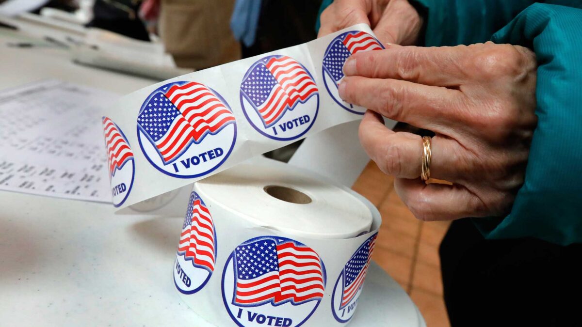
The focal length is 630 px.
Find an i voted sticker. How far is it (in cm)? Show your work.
Pixel: (272, 283)
Endpoints: (222, 289), (325, 274)
Size in pixels = √((325 - 222)² + (289 - 274)²) = 104 px
Physical size ≈ 4.7 cm
Distance from the camera = focal length · physical size / size in pixels = 630 · 4.7 / 104 = 28.5 cm
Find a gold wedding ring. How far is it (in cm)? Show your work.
Pixel: (426, 159)
Endpoints: (425, 179), (427, 136)
Size in pixels = √((427 - 425)² + (179 - 136)²) = 43 px
Physical size ≈ 2.0 cm
Distance from the camera = focal length · physical size / size in pixels = 630 · 2.0 / 43 = 29.3 cm
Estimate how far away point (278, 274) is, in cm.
28.3
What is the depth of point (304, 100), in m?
0.33
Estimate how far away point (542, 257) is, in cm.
38.4
